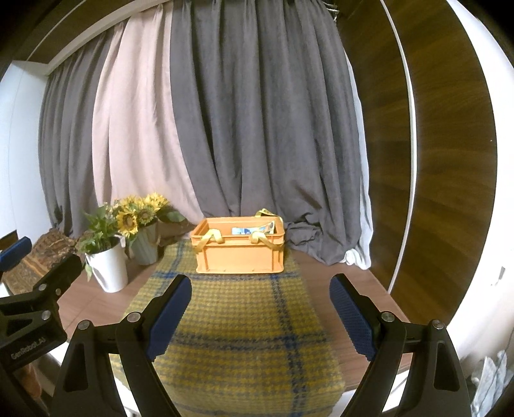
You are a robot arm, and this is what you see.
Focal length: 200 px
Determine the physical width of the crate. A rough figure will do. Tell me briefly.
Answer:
The crate has a width of 29 centimeters.
